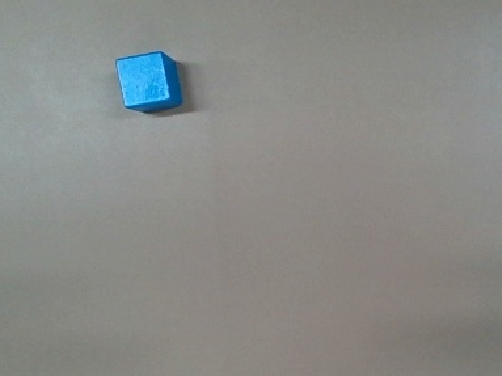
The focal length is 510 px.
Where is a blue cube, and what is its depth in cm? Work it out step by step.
Pixel: (148, 81)
Endpoints: (144, 54), (155, 112)
Span in pixels = sqrt((155 - 144)^2 + (112 - 54)^2) = 59 px
True span: about 5.8 cm
Depth = focal length * true span / span in pixels = 510 * 5.8 / 59 = 50.1 cm
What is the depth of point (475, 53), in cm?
53.5
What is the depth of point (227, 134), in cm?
56.0
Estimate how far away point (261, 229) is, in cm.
57.9
